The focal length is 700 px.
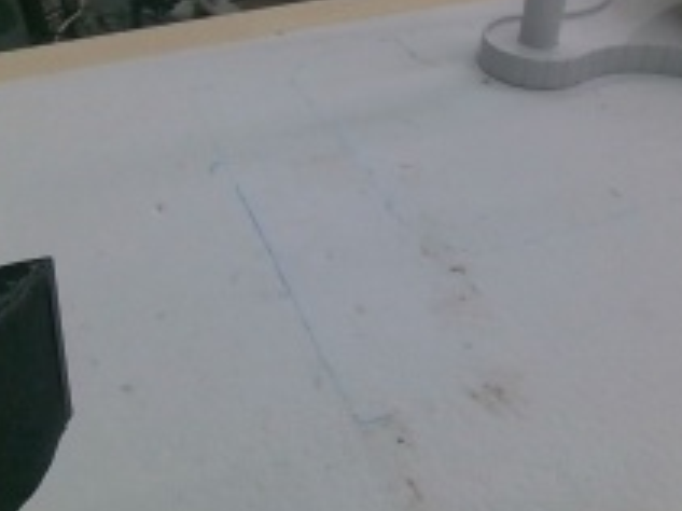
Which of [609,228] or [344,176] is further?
[344,176]

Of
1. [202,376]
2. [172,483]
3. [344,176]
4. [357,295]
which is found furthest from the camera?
[344,176]

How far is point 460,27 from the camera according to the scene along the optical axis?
1.334 ft

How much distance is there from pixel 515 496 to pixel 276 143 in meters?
0.19

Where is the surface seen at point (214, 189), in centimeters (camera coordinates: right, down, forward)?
(-5.3, -2.8, 29.2)

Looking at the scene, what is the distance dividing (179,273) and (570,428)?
5.59 inches

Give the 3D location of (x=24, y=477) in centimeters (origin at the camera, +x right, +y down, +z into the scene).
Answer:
(-3.6, 2.5, 7.8)

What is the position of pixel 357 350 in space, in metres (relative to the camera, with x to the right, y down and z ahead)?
(0.005, 0.031, 0.228)

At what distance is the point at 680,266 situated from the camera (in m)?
0.26

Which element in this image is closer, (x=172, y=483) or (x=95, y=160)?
(x=172, y=483)

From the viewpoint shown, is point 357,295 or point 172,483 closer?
point 172,483

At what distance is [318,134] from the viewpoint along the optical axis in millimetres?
322

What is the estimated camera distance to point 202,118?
1.092 ft

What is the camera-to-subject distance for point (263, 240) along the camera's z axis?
0.880ft

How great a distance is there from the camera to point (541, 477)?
19.6 cm

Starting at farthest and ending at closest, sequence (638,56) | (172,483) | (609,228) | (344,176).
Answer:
(638,56)
(344,176)
(609,228)
(172,483)

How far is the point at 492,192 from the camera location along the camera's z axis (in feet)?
0.96

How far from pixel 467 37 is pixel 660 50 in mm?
102

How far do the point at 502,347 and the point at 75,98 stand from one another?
0.797ft

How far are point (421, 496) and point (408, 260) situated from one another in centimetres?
9.4

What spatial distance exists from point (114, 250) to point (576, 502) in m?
0.18

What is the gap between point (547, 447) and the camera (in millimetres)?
203

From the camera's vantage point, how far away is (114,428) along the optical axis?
0.21 metres
